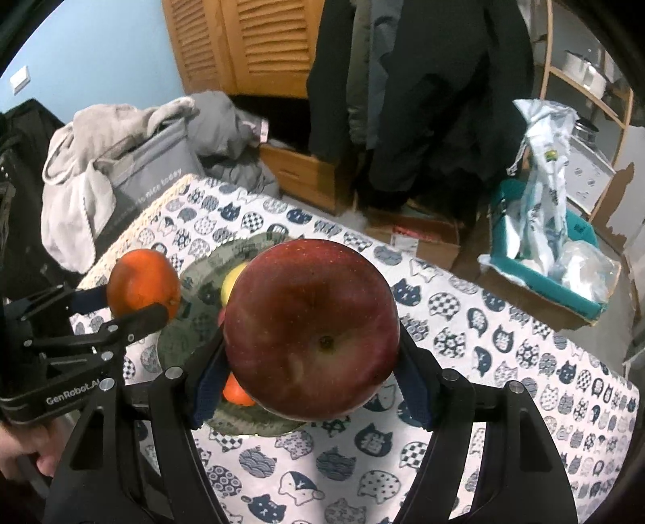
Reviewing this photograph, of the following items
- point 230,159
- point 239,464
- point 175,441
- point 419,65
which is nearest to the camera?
point 175,441

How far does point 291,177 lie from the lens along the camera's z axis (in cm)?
85.9

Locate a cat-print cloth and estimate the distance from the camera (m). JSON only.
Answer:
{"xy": [504, 363], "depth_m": 0.222}

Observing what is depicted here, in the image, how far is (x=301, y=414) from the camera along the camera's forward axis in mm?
75

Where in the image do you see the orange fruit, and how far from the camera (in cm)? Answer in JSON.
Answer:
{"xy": [143, 284], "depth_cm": 13.9}

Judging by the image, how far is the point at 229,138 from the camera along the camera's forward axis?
659mm

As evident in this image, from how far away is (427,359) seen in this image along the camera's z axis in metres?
0.079

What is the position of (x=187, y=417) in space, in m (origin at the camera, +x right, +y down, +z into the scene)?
(-0.037, 0.046, 0.056)

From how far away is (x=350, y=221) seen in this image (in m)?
0.873

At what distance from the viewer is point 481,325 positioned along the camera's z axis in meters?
0.247

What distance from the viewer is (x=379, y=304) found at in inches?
3.23

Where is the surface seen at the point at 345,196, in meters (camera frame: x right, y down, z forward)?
(0.117, -0.221, 0.839)

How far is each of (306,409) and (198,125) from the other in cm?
76.6

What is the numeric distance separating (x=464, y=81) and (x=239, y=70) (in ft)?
2.187

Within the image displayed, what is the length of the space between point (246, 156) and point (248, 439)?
84.2 centimetres

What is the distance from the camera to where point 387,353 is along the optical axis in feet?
0.265

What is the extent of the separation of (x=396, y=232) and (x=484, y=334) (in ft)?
1.534

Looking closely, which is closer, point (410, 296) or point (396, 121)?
point (410, 296)

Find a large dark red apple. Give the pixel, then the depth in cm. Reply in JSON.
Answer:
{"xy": [311, 335], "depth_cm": 7.5}

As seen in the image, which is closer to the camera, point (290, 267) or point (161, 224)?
point (290, 267)
